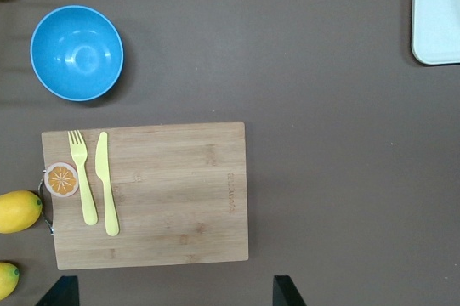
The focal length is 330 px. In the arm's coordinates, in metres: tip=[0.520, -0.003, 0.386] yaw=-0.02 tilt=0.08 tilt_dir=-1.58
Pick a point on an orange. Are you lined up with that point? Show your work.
Orange: at (61, 182)
Going straight down, the gripper lands at: (190, 156)
Offset right in the image ≈ -0.213 m
Offset up in the image ≈ -0.036 m
Image right, in the arm's axes = (cos(yaw), sin(yaw)) = (cos(-0.02), sin(-0.02)) = (1.000, -0.020)
Image up, in the arm's axes = (-sin(yaw), cos(yaw)) = (0.020, 1.000)
Move = offset right × image right + offset up × image up = -0.213 × (1.000, -0.020) + (-0.036) × (0.020, 1.000) = (-0.214, -0.032) m
Target = tip + move = (0.520, -0.003) + (-0.214, -0.032) = (0.306, -0.035) m
Length of the move = √((-0.214)² + (-0.032)²) = 0.216 m
Lined up (within 0.02 m)? 0.216 ≥ 0.02, so no
